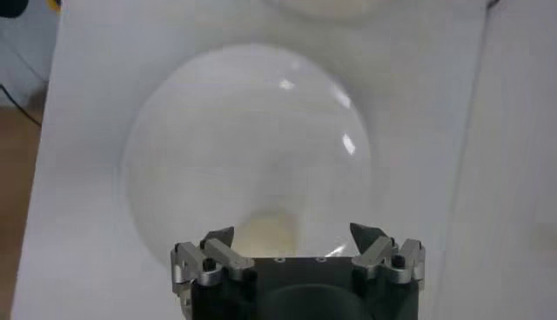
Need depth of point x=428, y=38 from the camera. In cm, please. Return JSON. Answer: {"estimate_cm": 44.2}
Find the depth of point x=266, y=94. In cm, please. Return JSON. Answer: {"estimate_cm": 36.5}
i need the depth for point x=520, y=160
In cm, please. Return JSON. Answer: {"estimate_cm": 40.1}
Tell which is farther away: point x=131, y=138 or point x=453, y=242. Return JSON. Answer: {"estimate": "point x=453, y=242"}
